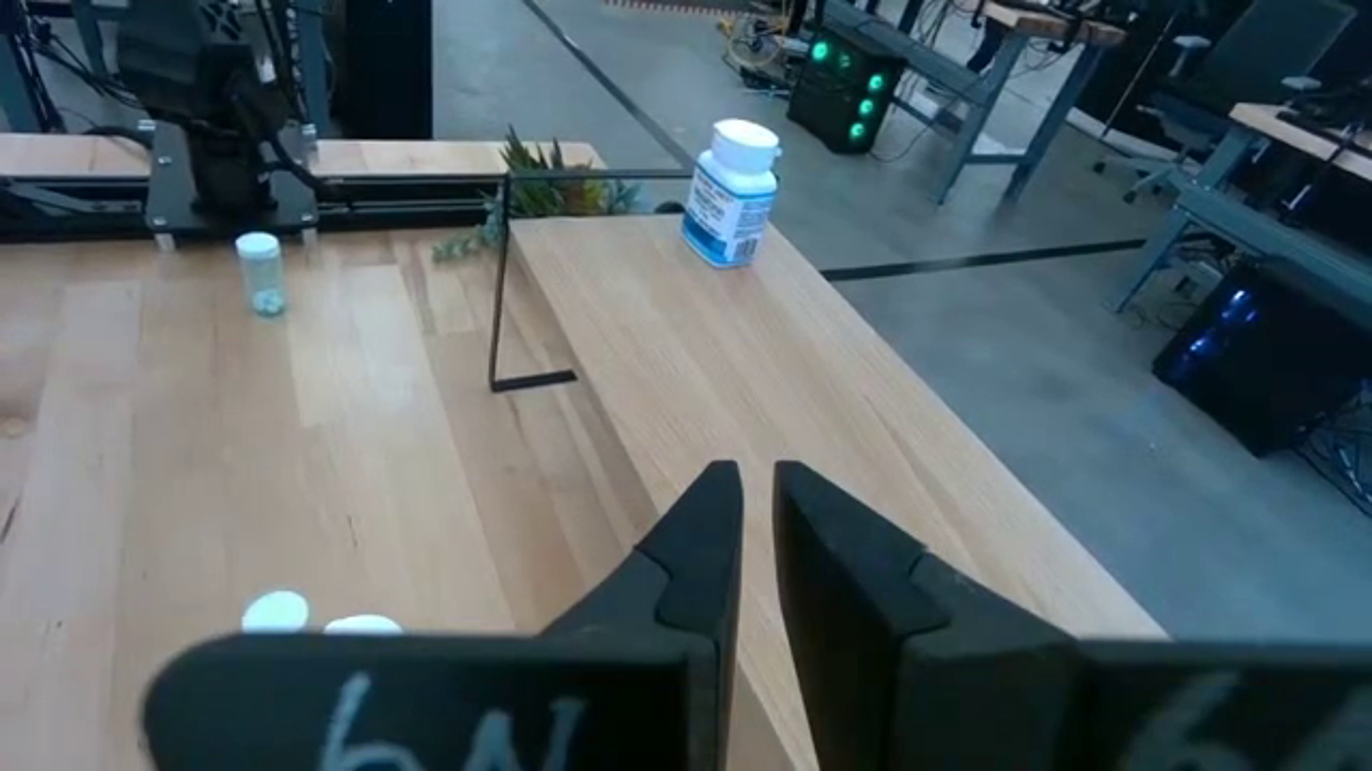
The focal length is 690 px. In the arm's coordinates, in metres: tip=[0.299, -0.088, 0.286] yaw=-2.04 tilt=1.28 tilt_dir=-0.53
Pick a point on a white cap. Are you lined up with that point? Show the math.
White cap: at (744, 146)
Where the gripper would land, going straight down: below the image
Offset right in the image ≈ 0.038 m
Offset up in the image ≈ 0.339 m
Image right, in the arm's axes = (cos(yaw), sin(yaw)) = (cos(-2.04), sin(-2.04)) = (-0.452, -0.892)
Image up, in the arm's axes = (-sin(yaw), cos(yaw)) = (0.892, -0.452)
Move = offset right × image right + offset up × image up = 0.038 × (-0.452, -0.892) + 0.339 × (0.892, -0.452) = (0.285, -0.187) m
Target = tip + move = (0.299, -0.088) + (0.285, -0.187) = (0.584, -0.275) m
Length of the move = √(0.285² + (-0.187)²) = 0.341 m
Lined up (within 0.02 m)? 0.341 ≥ 0.02, so no
